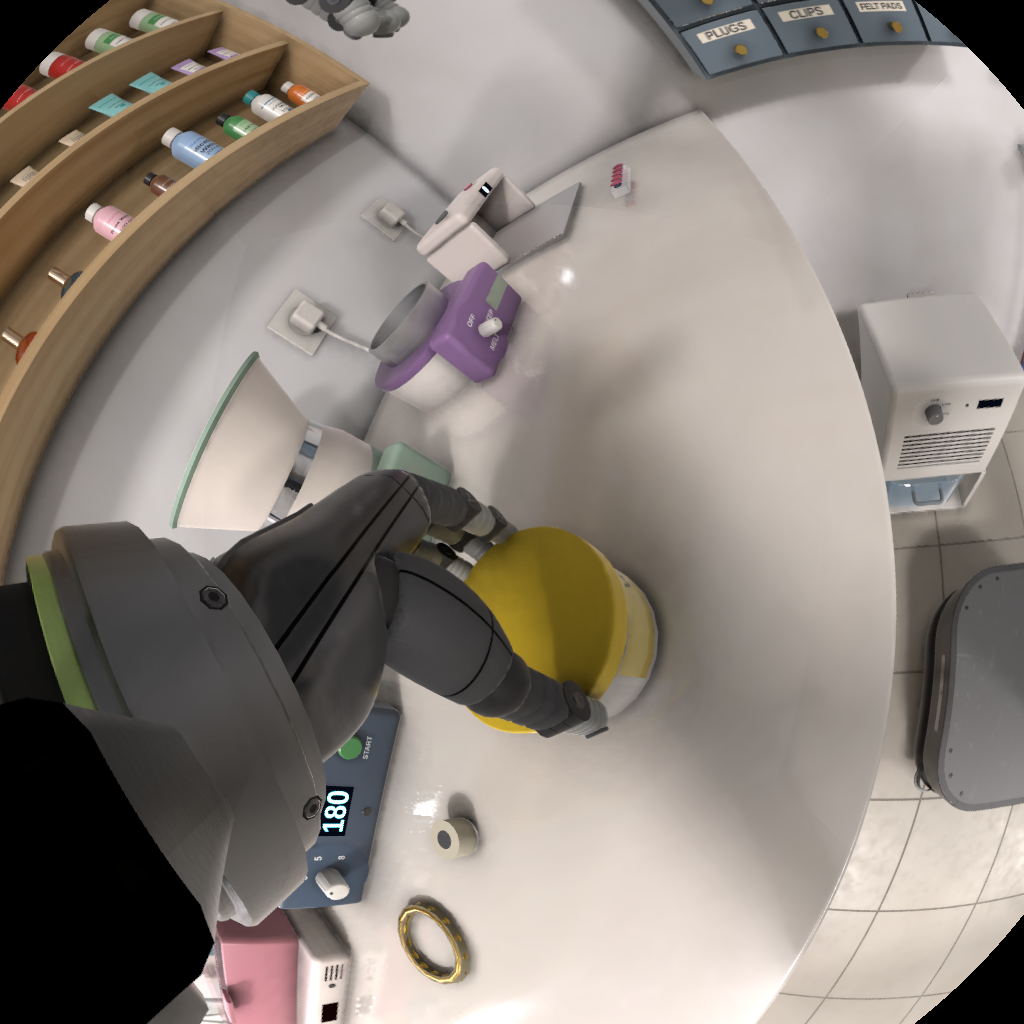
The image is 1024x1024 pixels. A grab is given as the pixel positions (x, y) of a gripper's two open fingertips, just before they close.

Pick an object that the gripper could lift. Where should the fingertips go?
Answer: [[408, 890], [465, 993]]

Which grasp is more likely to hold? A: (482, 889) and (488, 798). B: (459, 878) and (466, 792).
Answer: B

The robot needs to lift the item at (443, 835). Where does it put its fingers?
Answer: [[451, 801], [471, 871]]

